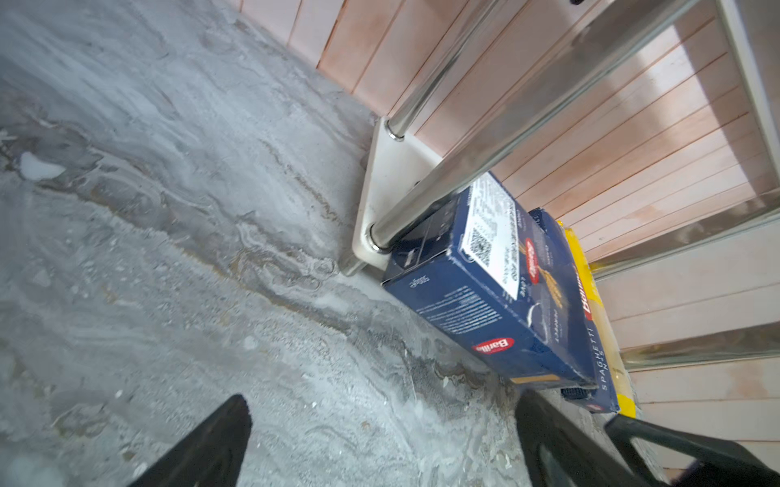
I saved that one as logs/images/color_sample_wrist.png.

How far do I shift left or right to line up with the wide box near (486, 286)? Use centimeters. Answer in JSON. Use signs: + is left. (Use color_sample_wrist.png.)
{"left_cm": -7.0}

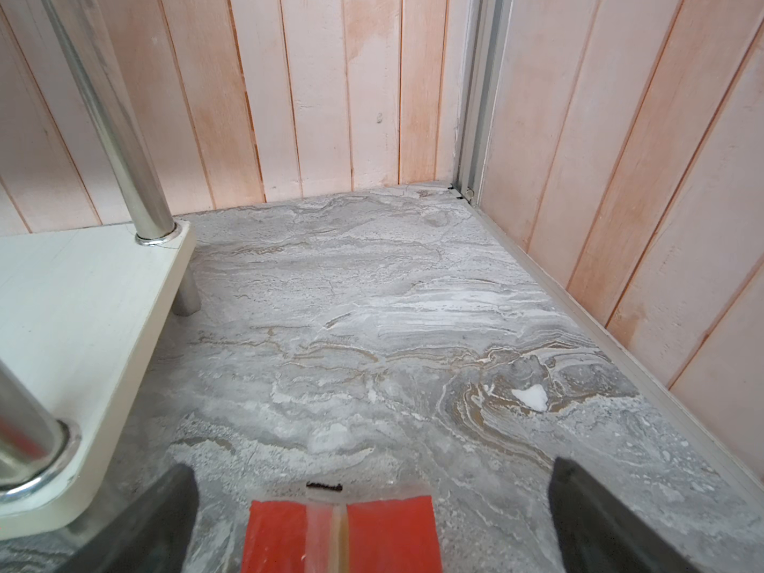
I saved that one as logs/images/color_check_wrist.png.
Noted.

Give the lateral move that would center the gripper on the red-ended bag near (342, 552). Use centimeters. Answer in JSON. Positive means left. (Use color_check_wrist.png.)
{"left_cm": 1.4}

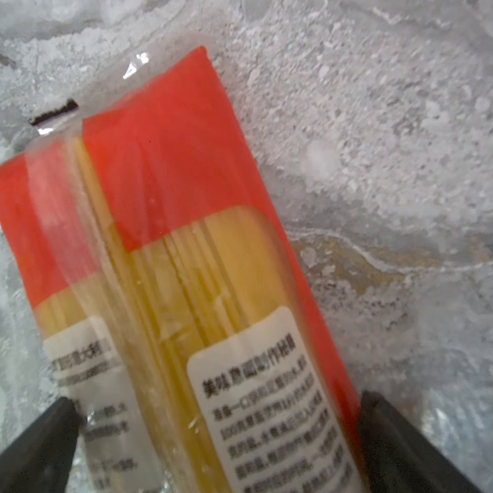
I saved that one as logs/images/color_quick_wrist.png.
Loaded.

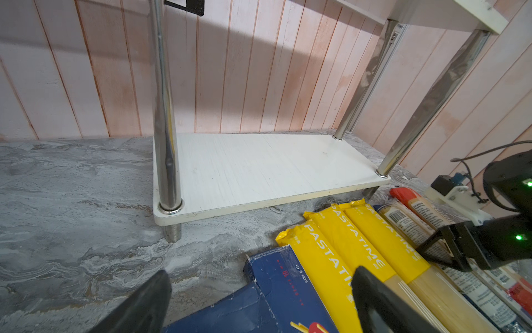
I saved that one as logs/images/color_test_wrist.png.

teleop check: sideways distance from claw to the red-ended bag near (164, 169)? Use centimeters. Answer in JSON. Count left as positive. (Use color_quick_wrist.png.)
{"left_cm": 1.5}

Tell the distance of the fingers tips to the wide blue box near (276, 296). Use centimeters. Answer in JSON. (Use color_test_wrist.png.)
{"value_cm": 14.4}

